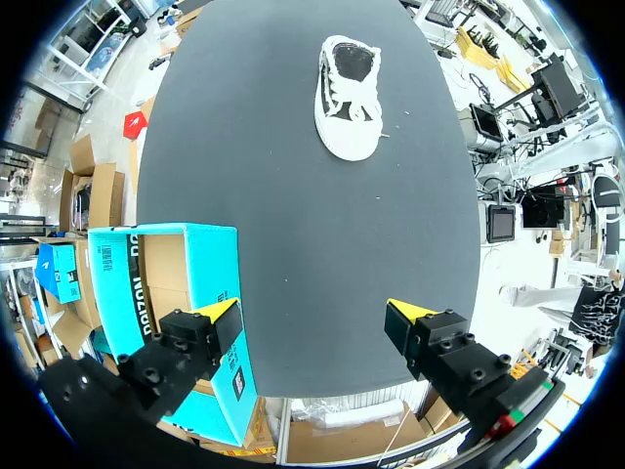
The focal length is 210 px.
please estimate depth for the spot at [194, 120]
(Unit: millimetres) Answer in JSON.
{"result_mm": 308}
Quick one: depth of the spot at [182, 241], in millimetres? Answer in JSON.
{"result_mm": 307}
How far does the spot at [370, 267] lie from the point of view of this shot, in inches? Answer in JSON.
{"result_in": 12.5}
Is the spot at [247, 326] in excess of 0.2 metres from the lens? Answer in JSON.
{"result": true}
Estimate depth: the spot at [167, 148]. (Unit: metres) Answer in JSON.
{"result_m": 0.308}
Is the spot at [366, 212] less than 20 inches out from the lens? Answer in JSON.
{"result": true}
